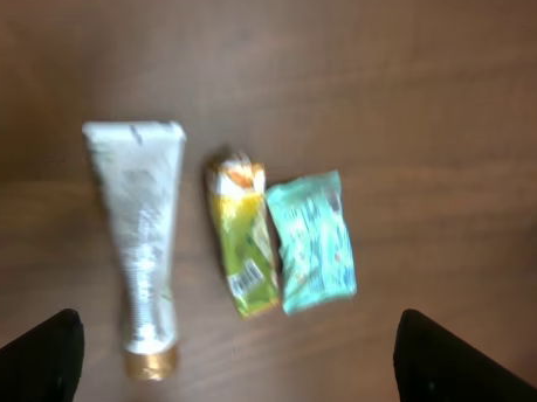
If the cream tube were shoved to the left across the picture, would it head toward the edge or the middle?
the edge
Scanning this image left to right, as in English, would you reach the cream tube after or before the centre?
before
